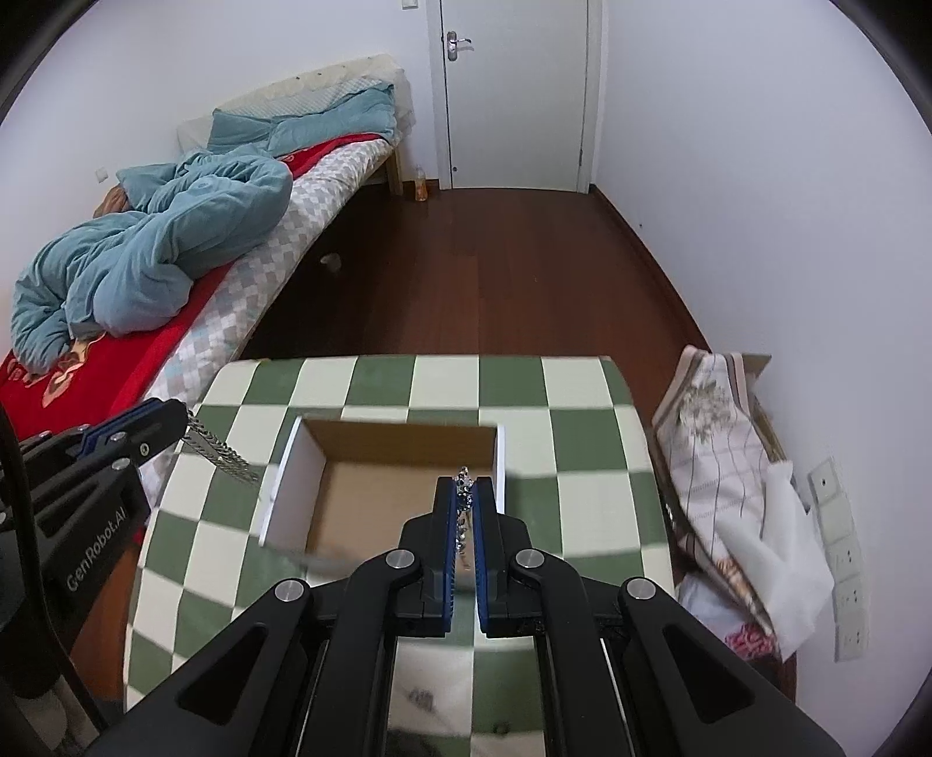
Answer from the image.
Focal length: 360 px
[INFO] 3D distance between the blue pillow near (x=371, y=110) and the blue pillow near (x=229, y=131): 99.7 centimetres.
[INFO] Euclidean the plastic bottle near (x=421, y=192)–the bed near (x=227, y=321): 173.0 centimetres.
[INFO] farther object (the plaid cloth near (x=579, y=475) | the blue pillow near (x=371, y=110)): The blue pillow.
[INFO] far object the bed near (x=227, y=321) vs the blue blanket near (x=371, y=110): The blue blanket.
